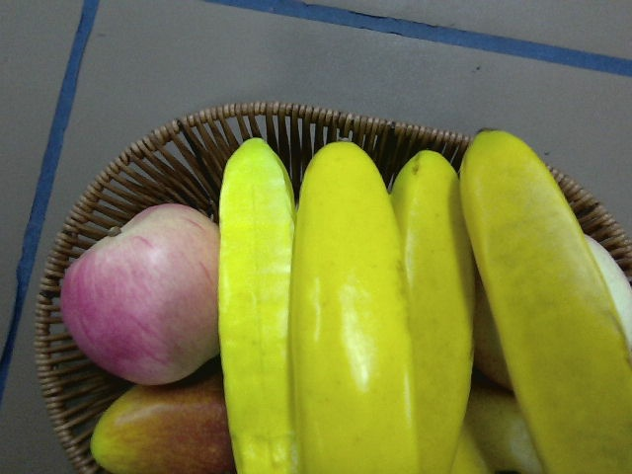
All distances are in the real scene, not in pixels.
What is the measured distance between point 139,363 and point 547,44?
0.282 meters

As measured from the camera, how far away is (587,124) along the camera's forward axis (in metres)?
0.270

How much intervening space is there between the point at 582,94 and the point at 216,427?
272 millimetres

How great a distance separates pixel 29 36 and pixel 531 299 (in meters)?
0.322

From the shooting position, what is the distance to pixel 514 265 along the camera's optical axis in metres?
0.159

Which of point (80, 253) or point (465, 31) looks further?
point (465, 31)

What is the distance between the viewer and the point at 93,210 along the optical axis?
23.9cm

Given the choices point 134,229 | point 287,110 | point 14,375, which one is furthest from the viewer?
point 14,375

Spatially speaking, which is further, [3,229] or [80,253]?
[3,229]

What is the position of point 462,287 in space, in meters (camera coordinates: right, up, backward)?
(0.058, -0.021, -0.181)

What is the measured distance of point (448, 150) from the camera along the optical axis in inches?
9.00

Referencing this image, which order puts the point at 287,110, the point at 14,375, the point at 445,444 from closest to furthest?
the point at 445,444 → the point at 287,110 → the point at 14,375

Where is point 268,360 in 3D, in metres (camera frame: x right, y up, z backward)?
(-0.018, -0.046, -0.166)

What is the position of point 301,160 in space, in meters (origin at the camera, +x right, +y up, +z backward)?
(-0.009, 0.042, -0.254)

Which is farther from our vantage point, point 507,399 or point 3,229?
point 3,229

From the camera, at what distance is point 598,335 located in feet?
0.468

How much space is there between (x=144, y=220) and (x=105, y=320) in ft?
0.146

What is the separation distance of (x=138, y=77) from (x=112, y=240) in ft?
0.446

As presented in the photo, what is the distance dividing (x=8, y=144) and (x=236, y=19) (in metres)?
0.162

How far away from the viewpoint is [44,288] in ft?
0.763

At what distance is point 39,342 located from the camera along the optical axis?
23.1cm

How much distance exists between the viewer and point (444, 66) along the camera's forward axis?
0.900 feet

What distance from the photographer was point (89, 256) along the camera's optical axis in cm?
18.9
